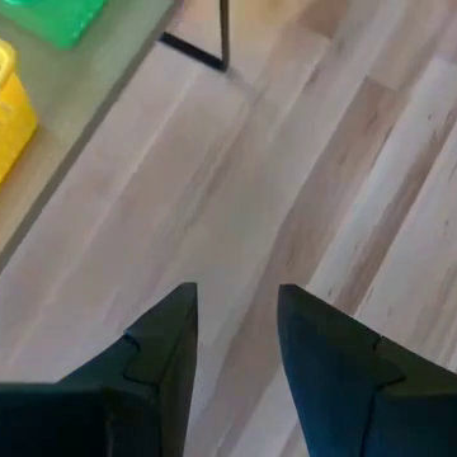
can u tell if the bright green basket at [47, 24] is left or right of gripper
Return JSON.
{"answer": "left"}
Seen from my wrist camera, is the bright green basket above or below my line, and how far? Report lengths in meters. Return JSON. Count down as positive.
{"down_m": -0.086}
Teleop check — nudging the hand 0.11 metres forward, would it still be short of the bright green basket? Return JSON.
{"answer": true}
